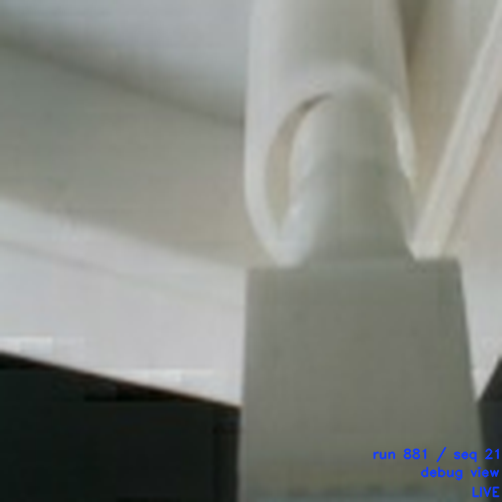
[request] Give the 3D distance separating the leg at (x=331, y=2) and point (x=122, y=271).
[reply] about 5.1 centimetres
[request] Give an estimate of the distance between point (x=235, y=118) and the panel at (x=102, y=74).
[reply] about 2.9 centimetres
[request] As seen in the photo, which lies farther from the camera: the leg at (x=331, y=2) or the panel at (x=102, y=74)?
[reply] the panel
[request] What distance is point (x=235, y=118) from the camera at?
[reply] about 14.5 centimetres
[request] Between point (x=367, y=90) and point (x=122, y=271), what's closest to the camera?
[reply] point (x=367, y=90)
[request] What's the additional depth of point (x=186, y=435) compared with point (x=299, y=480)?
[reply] about 13.4 centimetres
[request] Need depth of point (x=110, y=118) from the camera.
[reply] about 13.9 centimetres
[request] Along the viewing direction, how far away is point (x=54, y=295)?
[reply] about 13.4 centimetres
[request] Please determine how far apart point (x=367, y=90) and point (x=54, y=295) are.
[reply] about 7.0 centimetres
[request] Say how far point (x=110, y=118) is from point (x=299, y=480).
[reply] about 8.2 centimetres
